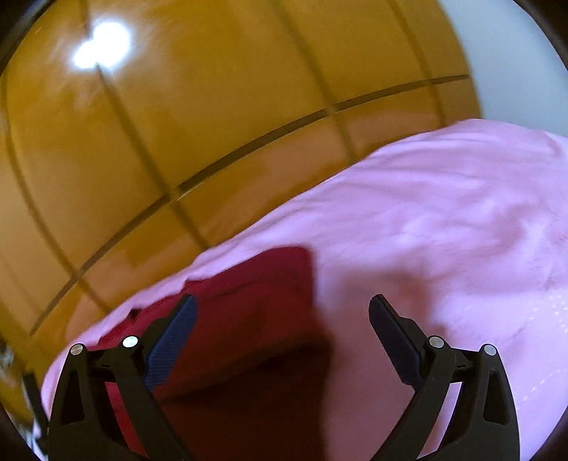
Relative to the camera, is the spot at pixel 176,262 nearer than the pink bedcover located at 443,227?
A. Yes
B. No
B.
